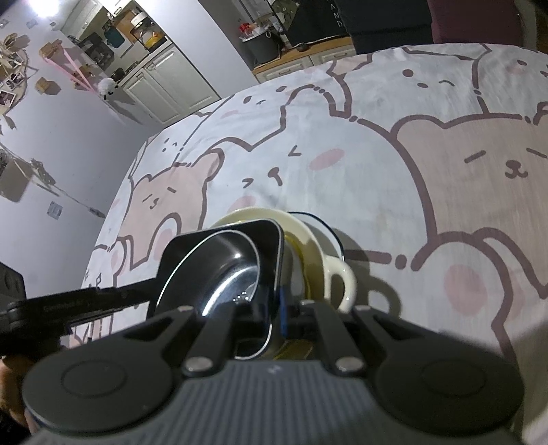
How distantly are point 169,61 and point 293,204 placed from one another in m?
2.380

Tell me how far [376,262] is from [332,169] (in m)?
0.139

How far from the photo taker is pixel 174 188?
1.609ft

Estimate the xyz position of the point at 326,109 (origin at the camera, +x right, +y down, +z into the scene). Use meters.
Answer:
(0.086, -0.204, 0.382)

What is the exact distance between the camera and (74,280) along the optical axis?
75.8 centimetres

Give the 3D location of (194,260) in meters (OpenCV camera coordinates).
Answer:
(-0.065, 0.023, 0.200)

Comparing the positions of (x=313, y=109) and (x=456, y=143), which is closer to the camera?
(x=456, y=143)

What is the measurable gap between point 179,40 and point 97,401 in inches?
95.16

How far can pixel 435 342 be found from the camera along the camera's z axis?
6.1 centimetres

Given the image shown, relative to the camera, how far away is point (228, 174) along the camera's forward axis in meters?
0.420

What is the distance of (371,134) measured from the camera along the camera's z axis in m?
0.315

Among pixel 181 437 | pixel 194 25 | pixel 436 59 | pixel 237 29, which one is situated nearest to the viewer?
pixel 181 437

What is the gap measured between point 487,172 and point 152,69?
2.689m

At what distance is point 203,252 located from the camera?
0.200 m

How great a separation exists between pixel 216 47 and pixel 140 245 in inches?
78.61

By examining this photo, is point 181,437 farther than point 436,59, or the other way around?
point 436,59

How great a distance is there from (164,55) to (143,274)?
230.9cm

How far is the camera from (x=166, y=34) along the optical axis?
1528mm

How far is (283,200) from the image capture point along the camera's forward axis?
0.335 m

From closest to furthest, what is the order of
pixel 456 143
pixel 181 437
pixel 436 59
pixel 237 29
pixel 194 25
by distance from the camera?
pixel 181 437 < pixel 456 143 < pixel 436 59 < pixel 194 25 < pixel 237 29

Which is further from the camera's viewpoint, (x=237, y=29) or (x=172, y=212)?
(x=237, y=29)

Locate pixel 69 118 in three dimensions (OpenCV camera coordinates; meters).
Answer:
(-0.854, -0.475, 0.723)

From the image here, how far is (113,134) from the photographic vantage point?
93.3cm
